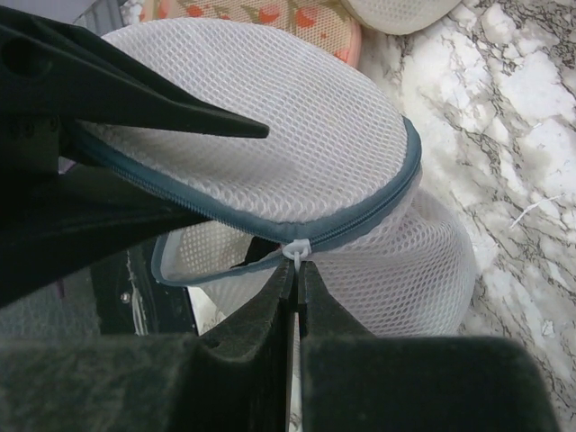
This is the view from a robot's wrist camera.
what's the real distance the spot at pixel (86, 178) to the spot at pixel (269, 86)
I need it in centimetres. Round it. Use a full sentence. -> The distance from the spot at pixel (86, 178) to the spot at pixel (269, 86) is 8 cm.
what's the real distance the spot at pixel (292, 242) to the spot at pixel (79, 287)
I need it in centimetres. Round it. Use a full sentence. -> The distance from the spot at pixel (292, 242) to the spot at pixel (79, 287) is 43 cm.
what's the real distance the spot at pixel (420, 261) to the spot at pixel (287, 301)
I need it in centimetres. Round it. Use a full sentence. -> The distance from the spot at pixel (420, 261) to the spot at pixel (287, 301) is 10 cm.
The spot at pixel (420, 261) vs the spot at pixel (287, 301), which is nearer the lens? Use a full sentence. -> For the spot at pixel (420, 261) versus the spot at pixel (287, 301), closer to the camera is the spot at pixel (287, 301).
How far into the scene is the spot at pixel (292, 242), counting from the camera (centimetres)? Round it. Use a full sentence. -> The distance from the camera to the spot at pixel (292, 242) is 14 cm.
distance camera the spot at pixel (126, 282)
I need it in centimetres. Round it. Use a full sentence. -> From the viewpoint of this photo, the spot at pixel (126, 282) is 44 cm away.
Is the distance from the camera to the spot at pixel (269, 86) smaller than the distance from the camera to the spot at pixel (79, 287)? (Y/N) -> Y
